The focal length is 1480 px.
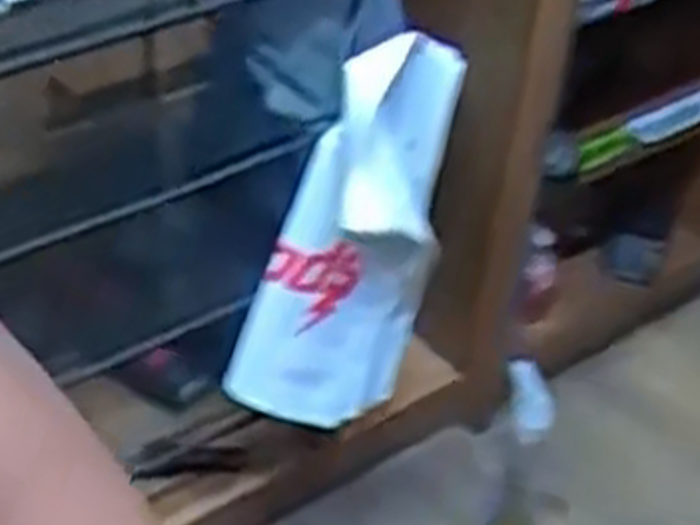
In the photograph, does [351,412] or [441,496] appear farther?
[441,496]

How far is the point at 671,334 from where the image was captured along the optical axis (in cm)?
196.2

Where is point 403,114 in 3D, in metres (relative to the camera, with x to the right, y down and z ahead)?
(0.052, -0.144, 1.438)

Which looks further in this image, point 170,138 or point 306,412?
point 170,138

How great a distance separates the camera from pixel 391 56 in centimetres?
134.3

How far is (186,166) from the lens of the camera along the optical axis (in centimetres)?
173.6

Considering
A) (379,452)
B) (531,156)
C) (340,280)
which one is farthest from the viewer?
(379,452)

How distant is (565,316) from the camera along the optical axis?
192.0cm

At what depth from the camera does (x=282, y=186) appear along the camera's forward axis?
1.632 meters

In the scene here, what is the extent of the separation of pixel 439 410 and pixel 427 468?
7.7cm

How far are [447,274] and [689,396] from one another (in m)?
0.386

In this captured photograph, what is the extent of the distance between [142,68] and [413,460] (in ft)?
1.831

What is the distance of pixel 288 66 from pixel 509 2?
0.240 metres

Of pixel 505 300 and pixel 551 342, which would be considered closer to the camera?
pixel 505 300

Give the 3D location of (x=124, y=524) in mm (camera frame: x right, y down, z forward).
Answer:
(-60, 69, 393)

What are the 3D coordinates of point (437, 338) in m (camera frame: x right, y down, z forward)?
(0.105, 0.091, 1.777)

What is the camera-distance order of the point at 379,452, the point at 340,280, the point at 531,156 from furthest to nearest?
the point at 379,452 > the point at 531,156 > the point at 340,280

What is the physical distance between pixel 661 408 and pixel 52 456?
1.556 metres

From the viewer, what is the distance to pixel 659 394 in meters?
1.891

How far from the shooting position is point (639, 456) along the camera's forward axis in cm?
182.0

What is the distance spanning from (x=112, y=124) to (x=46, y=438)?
1.362m

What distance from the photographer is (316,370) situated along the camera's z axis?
4.753ft

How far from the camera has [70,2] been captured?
1.224 meters
